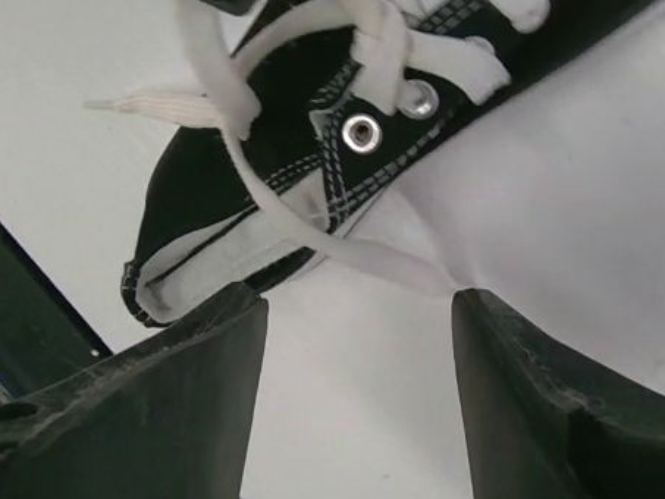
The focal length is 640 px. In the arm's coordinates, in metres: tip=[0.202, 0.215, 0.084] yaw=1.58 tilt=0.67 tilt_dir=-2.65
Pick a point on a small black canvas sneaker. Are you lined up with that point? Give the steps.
Small black canvas sneaker: pixel (382, 55)
Going straight down, the gripper lands at: (434, 215)
Error right in the image: about 0.001 m
Error up in the image: about 0.055 m
Image right, in the arm's axes = (cos(yaw), sin(yaw)) = (cos(1.58), sin(1.58)) = (-0.009, 1.000)
Image up, in the arm's axes = (-sin(yaw), cos(yaw)) = (-1.000, -0.009)
Move = error right * image right + error up * image up = 0.001 * (-0.009, 1.000) + 0.055 * (-1.000, -0.009) = (-0.055, 0.001) m
Goal = tip + move = (0.202, 0.215) + (-0.055, 0.001) = (0.147, 0.216) m
Distance to move = sqrt((-0.055)^2 + 0.001^2) = 0.055 m
Lined up (within 0.02 m)? 0.055 >= 0.02, so no
